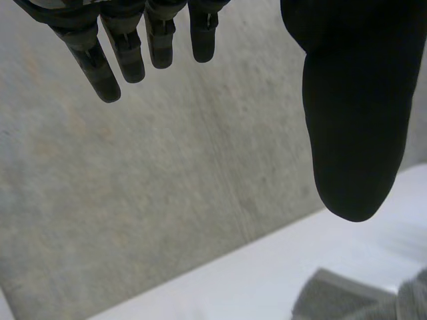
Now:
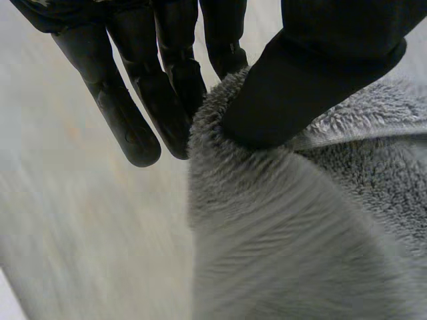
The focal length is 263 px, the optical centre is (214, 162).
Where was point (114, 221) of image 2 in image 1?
[59, 149]
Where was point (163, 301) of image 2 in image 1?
[94, 221]
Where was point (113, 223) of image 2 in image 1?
[58, 150]
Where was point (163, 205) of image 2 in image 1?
[105, 143]
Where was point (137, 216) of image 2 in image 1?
[80, 148]
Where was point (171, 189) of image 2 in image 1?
[114, 131]
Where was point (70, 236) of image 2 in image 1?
[16, 155]
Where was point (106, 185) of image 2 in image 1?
[55, 116]
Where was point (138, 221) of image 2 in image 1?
[81, 152]
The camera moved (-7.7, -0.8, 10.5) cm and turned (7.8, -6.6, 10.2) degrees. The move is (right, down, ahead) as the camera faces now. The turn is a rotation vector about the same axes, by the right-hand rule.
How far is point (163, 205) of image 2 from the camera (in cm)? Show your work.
In image 1: (105, 143)
Lens distortion: small
Corrected for the turn = (105, 143) rotated by (-7.8, 6.6, -10.2) degrees = (140, 195)
Parallax in x = 140 - 163 = -23 px
Pixels from centre = 140 - 214 = -74 px
Depth = (focal length × move right - pixels from centre × move ahead) / parallax = (263 × (-7.7) - (-74) × 10.5) / (-23) = (-2025.1 - (-777)) / (-23) = -1248.1 / (-23) = 54.3 cm
